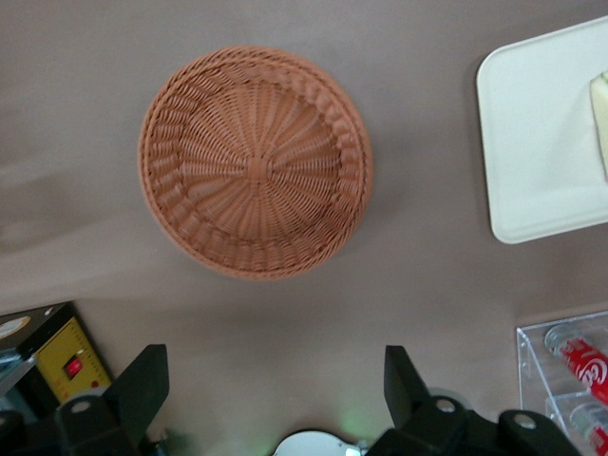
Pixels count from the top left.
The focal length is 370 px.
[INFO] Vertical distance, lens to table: 50.8 cm
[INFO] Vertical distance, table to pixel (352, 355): 0.0 cm
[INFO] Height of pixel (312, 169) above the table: 1.6 cm
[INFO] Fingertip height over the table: 37.5 cm
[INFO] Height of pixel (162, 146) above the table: 3.8 cm
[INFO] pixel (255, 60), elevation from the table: 5.9 cm
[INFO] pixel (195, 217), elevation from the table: 1.9 cm
